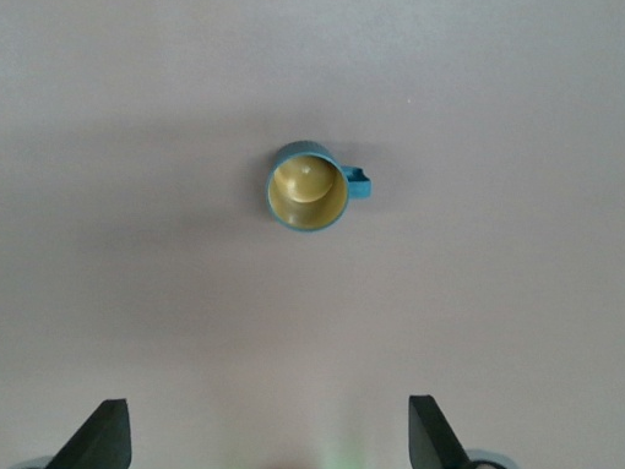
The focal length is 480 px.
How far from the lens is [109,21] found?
0.490 meters

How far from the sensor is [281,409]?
0.666 meters

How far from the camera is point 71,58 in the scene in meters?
0.501

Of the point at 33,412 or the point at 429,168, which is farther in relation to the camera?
the point at 33,412

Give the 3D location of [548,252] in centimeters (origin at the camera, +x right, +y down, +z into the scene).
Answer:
(29.4, 2.3, 59.5)

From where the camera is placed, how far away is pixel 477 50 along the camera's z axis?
0.511 meters

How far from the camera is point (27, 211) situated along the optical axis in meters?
0.557

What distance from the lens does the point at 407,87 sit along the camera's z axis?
20.58 inches

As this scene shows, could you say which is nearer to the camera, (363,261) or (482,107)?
(482,107)

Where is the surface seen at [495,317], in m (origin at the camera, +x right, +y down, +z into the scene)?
(0.240, 0.109, 0.625)

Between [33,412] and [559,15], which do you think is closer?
[559,15]

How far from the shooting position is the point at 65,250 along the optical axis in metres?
0.576

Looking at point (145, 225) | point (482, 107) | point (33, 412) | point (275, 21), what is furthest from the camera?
point (33, 412)

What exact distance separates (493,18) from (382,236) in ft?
0.873

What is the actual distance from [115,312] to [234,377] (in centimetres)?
18.0

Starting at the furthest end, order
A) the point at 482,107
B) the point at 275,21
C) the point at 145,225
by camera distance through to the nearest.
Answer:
the point at 145,225 → the point at 482,107 → the point at 275,21

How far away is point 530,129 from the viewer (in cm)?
54.2

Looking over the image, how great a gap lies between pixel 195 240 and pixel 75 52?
245 mm

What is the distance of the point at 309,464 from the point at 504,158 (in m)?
0.509

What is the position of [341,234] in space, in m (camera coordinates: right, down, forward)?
(0.035, 0.000, 0.579)

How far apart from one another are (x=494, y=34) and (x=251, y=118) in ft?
0.904

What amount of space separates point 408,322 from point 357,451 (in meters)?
0.223

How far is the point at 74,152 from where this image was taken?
21.07 inches
